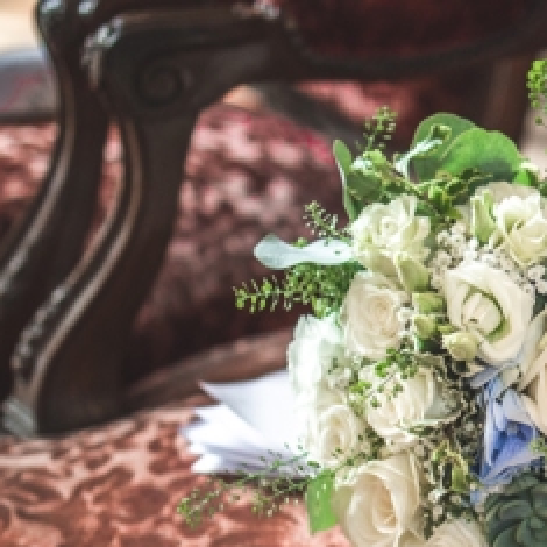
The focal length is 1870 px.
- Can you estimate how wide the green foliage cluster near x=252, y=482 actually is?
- 0.9 in
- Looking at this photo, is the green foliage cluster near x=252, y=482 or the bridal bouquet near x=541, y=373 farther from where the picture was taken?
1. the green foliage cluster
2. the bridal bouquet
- 1
